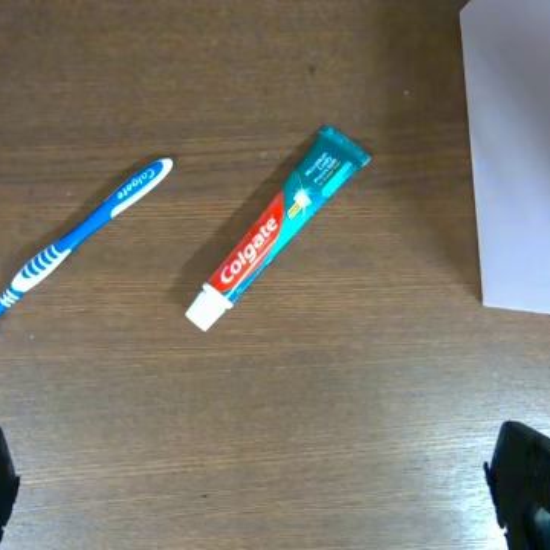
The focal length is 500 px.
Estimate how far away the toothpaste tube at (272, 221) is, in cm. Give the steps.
Real size ≈ 14.3 cm
Edge pixels: (187, 313), (349, 140)
Apparent size = √((349 − 187)² + (313 − 140)²) = 237 px
Depth = focal length × real size / apparent size = 500 × 14.3 / 237 = 30.2 cm
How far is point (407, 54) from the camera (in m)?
0.313
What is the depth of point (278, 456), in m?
0.308
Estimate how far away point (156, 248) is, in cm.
30.2
